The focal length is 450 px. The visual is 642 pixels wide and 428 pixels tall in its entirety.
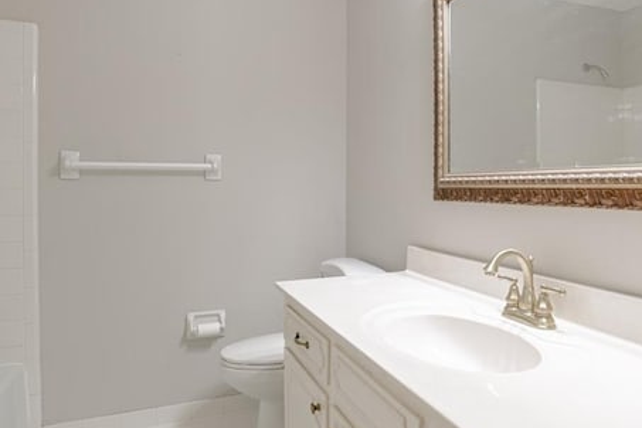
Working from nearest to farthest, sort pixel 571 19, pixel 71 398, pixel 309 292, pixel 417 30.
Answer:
pixel 571 19, pixel 309 292, pixel 417 30, pixel 71 398

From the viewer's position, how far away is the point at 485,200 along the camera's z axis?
4.39 feet

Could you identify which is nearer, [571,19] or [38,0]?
[571,19]

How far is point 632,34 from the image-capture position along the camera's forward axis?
912 mm

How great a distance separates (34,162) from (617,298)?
6.92 ft

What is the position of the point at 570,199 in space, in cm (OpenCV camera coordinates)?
(61, -4, 105)

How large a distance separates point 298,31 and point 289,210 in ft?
2.97

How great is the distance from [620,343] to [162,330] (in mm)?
1851

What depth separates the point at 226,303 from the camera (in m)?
2.22

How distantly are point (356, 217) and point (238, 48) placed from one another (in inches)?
39.4

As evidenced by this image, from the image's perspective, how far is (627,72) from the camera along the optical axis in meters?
0.92

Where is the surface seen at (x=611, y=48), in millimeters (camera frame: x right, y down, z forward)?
(660, -375, 962)

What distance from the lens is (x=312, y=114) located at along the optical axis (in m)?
2.30

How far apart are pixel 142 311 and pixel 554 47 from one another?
6.35ft

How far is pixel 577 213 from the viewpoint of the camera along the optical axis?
106 centimetres

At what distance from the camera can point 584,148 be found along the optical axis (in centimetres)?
103

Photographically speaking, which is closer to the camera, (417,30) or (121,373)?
(417,30)

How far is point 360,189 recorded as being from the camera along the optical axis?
7.22ft

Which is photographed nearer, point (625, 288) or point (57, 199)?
point (625, 288)

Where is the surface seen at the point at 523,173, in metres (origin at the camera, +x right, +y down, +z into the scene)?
(0.56, -0.11, 1.20)

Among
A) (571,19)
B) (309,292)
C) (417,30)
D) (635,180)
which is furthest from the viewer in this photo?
(417,30)

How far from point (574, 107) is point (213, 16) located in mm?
1690

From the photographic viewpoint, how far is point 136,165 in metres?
2.01
